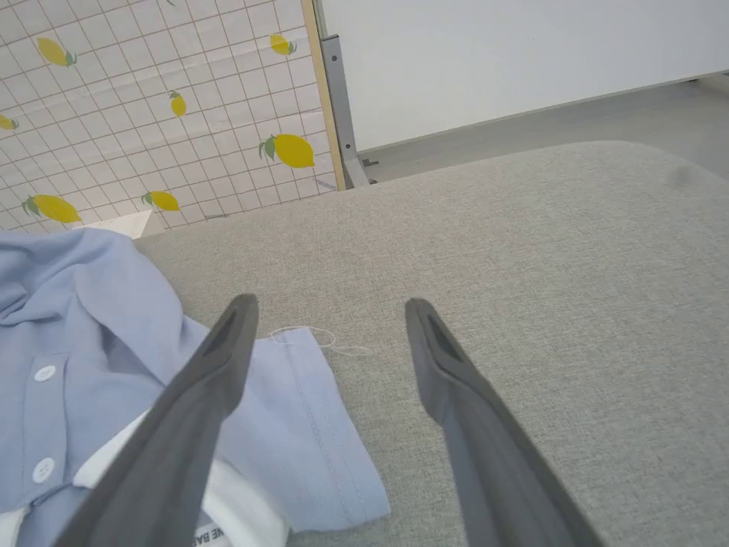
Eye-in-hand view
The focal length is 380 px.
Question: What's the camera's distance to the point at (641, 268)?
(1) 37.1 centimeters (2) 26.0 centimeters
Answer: (2)

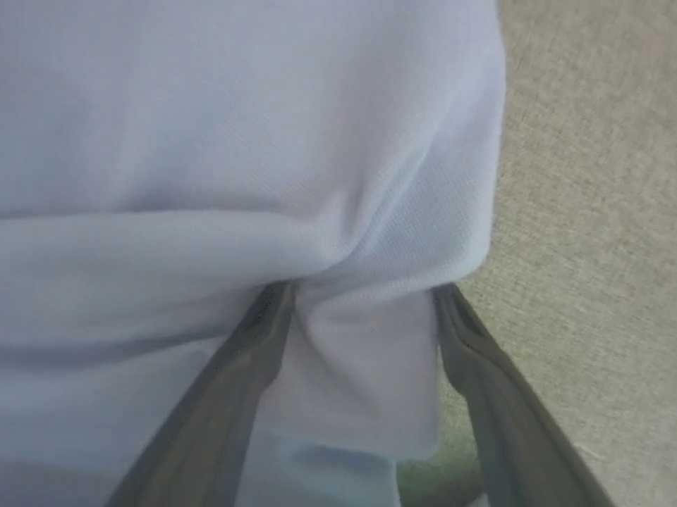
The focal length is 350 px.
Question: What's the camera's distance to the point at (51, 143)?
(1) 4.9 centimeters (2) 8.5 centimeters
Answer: (2)

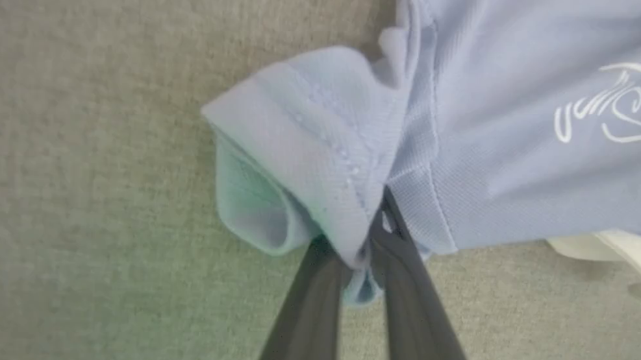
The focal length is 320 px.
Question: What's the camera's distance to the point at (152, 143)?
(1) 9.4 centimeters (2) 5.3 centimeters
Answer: (1)

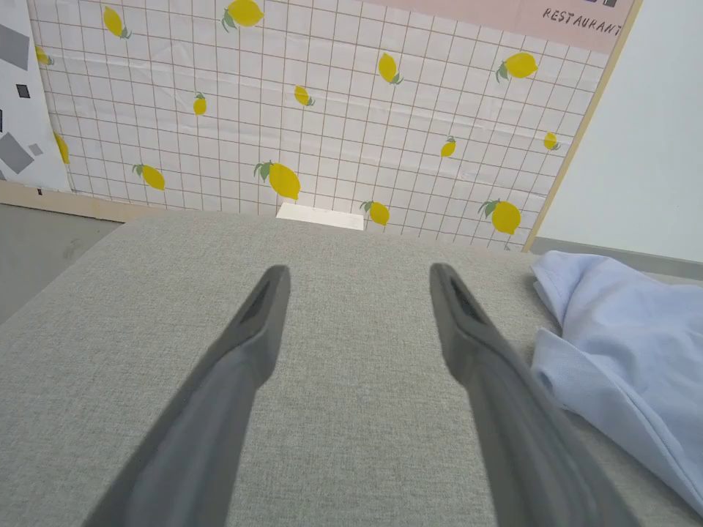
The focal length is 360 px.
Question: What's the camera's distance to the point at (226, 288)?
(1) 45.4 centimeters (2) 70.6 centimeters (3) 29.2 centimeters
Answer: (3)

